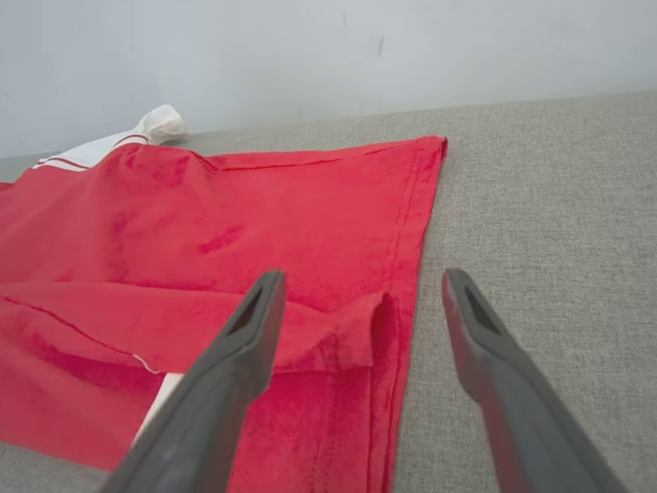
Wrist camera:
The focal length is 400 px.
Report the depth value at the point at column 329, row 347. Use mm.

144

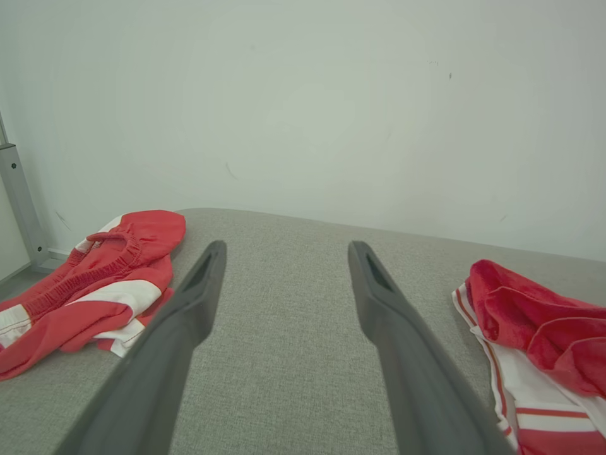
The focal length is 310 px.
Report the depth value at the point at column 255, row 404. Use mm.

199

